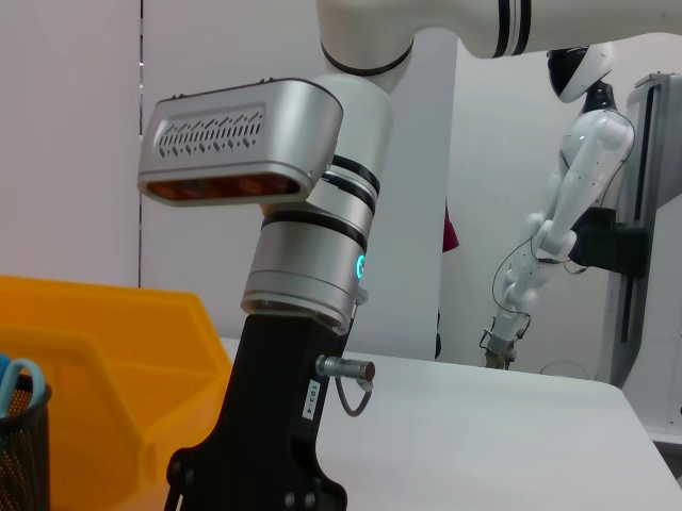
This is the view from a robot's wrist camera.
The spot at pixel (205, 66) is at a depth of 83.1 cm.
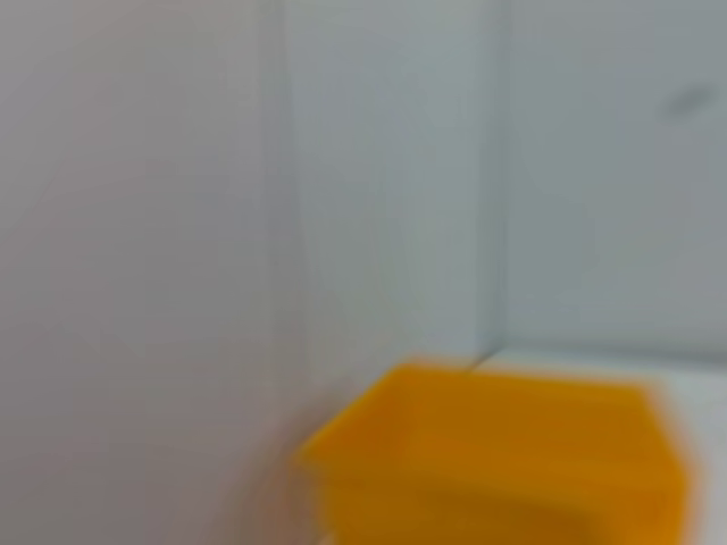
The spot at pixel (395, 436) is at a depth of 51.6 cm.
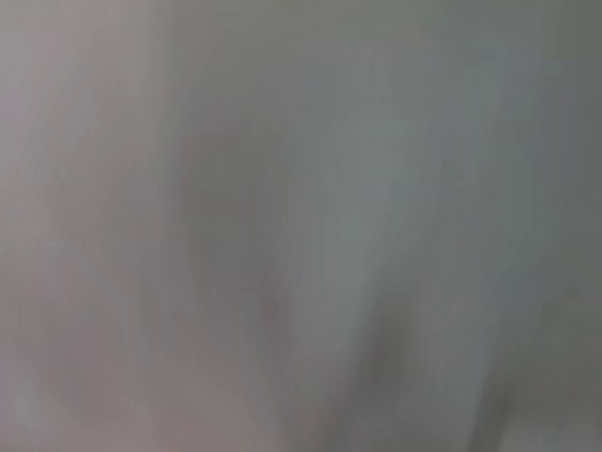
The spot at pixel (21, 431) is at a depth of 34.5 cm.
